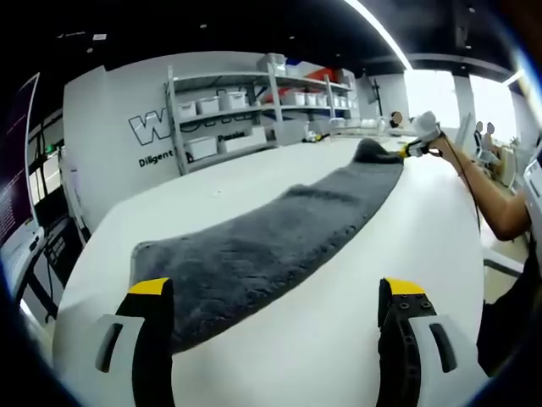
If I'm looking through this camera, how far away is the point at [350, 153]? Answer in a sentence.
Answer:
The distance between the lens and the point at [350, 153] is 30.2 inches.
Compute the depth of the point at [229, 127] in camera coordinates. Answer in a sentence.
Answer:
Measured from the camera, the point at [229, 127] is 107.2 inches away.
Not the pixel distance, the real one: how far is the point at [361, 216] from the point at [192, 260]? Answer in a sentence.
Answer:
The Euclidean distance from the point at [361, 216] to the point at [192, 260] measures 9.7 inches.
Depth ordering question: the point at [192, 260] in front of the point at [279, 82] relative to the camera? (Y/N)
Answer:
Y
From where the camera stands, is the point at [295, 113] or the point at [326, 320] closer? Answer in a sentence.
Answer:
Checking the point at [295, 113] against the point at [326, 320], the one with less depth is the point at [326, 320].
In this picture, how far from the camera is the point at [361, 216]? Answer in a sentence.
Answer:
In camera coordinates, the point at [361, 216] has a depth of 9.8 inches.
